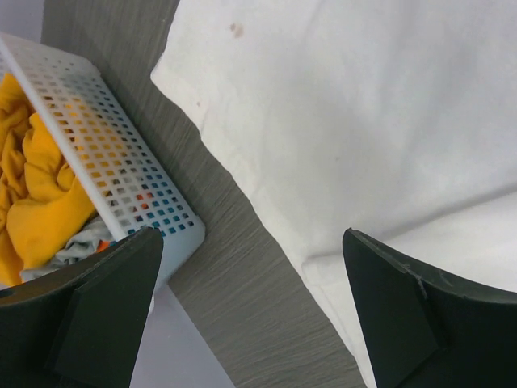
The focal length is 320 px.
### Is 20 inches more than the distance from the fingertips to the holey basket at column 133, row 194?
yes

